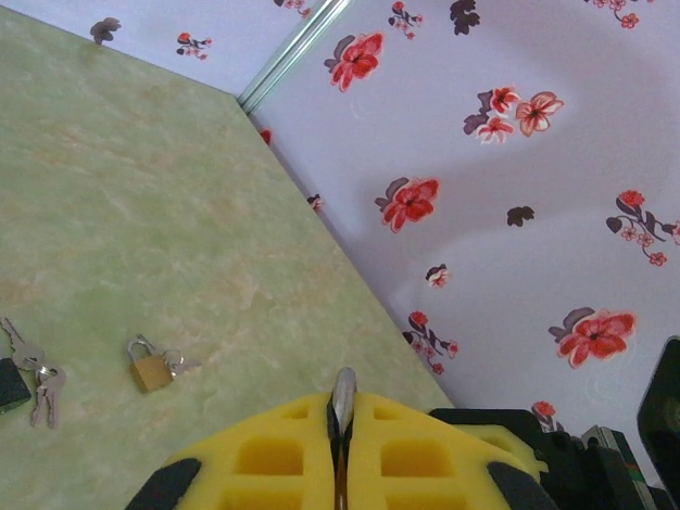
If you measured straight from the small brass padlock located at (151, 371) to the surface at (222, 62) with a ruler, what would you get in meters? 0.603 meters
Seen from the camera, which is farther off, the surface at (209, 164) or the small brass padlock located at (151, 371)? the surface at (209, 164)
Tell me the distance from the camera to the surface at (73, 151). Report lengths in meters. 0.410 meters
